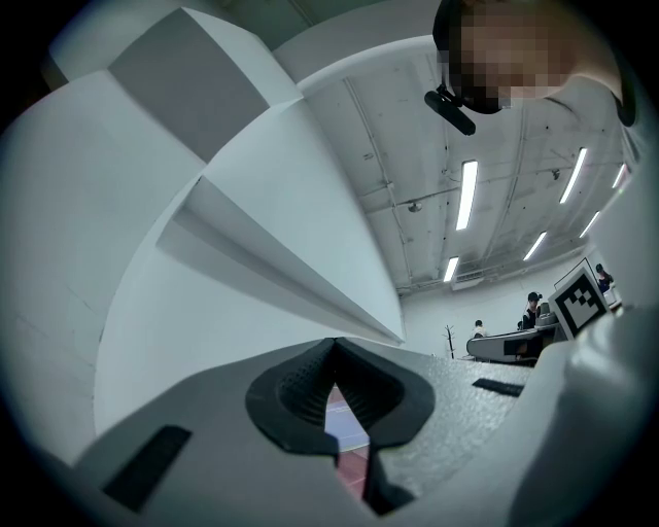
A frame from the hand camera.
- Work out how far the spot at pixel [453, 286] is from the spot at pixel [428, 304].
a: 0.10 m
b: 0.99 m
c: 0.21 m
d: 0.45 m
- b
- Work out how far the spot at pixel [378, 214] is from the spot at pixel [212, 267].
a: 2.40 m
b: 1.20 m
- a
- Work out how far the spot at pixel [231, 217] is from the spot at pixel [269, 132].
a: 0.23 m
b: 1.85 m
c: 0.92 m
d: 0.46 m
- d
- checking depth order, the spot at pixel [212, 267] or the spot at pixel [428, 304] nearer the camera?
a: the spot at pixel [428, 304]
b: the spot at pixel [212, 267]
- b
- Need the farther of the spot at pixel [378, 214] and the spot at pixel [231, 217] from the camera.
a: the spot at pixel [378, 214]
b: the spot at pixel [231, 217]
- a
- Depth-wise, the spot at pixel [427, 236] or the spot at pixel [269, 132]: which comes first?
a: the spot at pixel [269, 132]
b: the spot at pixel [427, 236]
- a
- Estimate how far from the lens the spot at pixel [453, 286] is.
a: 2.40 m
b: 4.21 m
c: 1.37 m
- b
